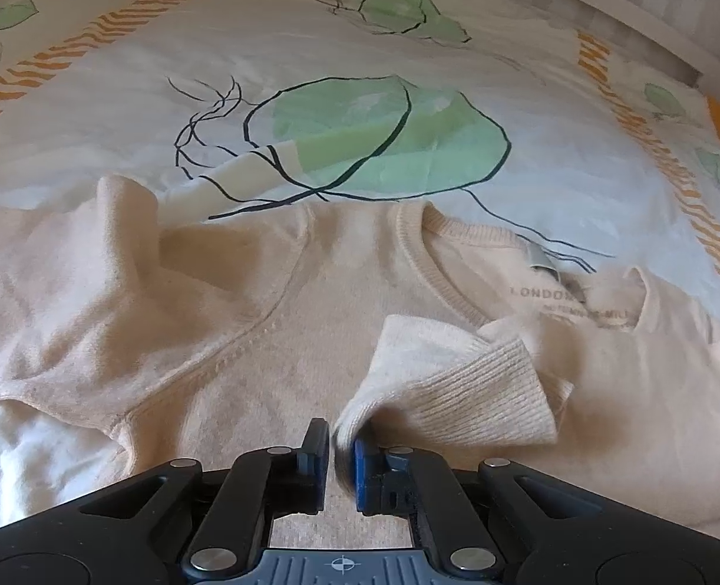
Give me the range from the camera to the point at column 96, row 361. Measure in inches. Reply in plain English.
Seen from the camera, the point at column 96, row 361 lies at a depth of 5.7 in.

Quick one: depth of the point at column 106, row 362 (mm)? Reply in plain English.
The point at column 106, row 362 lies at roughly 147 mm from the camera.

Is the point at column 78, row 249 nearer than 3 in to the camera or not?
no

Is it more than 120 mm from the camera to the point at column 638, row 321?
yes

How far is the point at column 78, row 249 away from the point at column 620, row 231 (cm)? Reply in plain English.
The segment joining the point at column 78, row 249 and the point at column 620, row 231 has a length of 37.7 cm.

